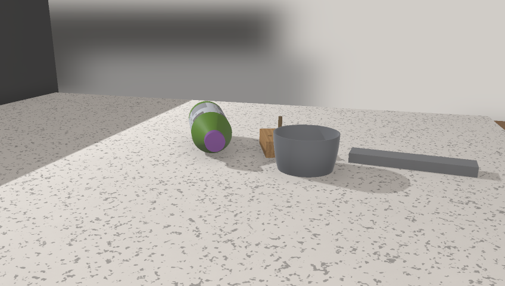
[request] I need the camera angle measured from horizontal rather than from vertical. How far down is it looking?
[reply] around 16 deg
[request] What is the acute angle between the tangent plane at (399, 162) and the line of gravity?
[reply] around 0 deg
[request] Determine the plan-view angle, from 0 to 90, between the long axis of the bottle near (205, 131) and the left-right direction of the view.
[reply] around 80 deg
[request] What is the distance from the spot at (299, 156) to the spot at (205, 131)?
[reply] around 156 mm
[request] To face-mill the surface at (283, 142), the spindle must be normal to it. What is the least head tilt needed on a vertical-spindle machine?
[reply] around 88 deg
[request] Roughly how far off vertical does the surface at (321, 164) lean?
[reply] around 10 deg
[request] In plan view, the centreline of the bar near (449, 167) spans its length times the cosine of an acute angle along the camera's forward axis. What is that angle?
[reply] around 69 deg
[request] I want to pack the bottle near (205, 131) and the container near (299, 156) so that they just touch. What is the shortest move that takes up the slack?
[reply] around 72 mm
